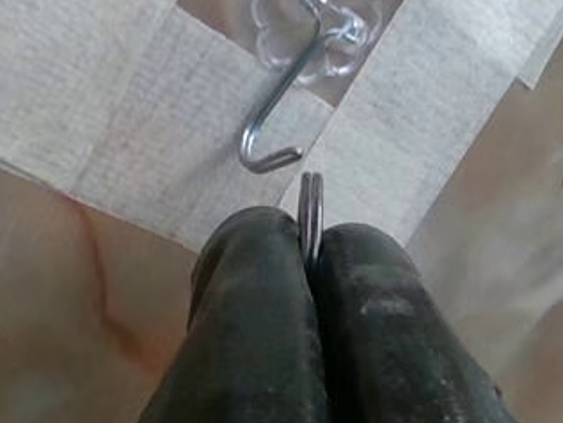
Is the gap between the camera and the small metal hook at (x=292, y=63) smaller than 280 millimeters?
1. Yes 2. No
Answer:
1
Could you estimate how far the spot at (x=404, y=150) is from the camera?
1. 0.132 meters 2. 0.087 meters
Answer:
1
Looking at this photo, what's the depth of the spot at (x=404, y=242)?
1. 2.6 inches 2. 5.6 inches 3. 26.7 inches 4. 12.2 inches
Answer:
2
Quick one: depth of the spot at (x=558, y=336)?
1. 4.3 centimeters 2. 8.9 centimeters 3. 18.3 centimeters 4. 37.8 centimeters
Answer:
3
